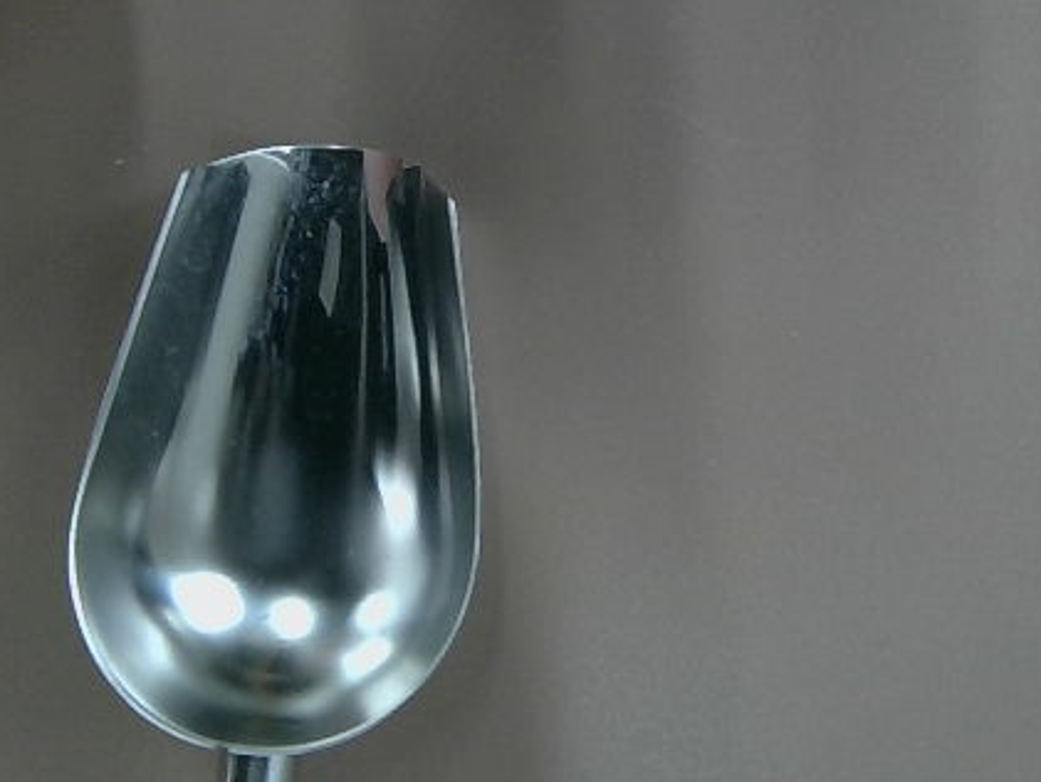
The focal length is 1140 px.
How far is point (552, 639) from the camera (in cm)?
30.6
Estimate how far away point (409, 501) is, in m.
0.283
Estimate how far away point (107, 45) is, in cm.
30.4
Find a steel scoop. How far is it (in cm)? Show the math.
Position in the image: (275, 523)
Endpoints: (70, 538), (475, 538)
Apparent span = 475 - 70 = 405 px
Physical span ~ 9.6 cm
Distance from the camera = focal length * physical span / apparent span = 1140 * 9.6 / 405 = 27.0 cm
